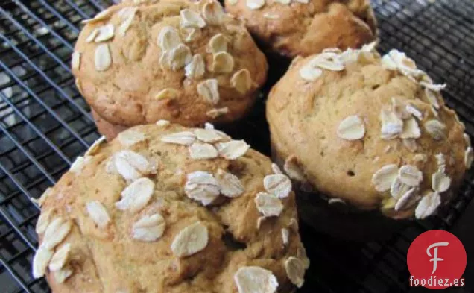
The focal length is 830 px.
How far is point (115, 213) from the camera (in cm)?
24.9
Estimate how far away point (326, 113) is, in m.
0.287
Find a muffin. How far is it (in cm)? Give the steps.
Location: (367, 136)
Edges: (271, 89), (460, 180)
Size in the image = sqrt((460 - 271)**2 + (180 - 89)**2) = 210 px
Real size ~ 7.2 cm
Depth = focal length * real size / size in the image = 830 * 7.2 / 210 = 28.5 cm
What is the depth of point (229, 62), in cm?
30.4
